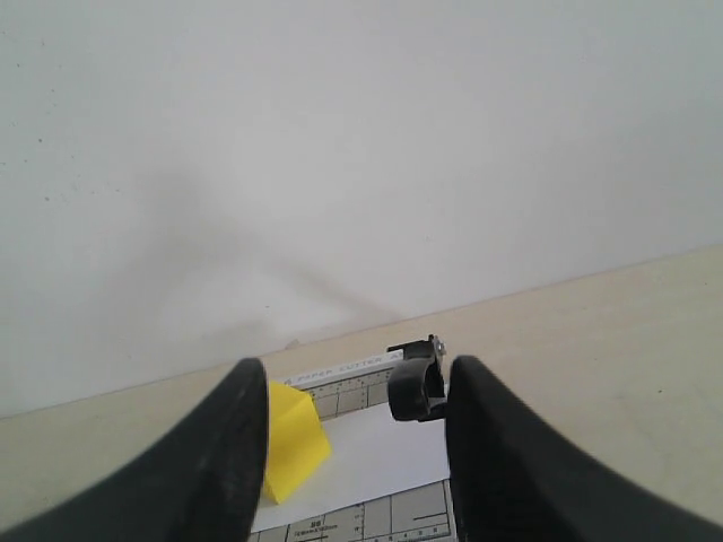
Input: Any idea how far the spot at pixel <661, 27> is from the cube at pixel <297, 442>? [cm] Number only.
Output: 51.2
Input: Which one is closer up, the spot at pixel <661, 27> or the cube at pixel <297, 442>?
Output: cube at pixel <297, 442>
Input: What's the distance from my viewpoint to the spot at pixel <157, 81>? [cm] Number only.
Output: 59.0
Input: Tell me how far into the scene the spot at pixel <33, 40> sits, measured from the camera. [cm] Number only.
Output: 57.7
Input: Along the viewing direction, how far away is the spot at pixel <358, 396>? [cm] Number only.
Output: 53.3
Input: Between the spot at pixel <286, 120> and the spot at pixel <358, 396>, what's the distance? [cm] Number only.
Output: 29.9
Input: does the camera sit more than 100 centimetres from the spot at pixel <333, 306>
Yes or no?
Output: No.
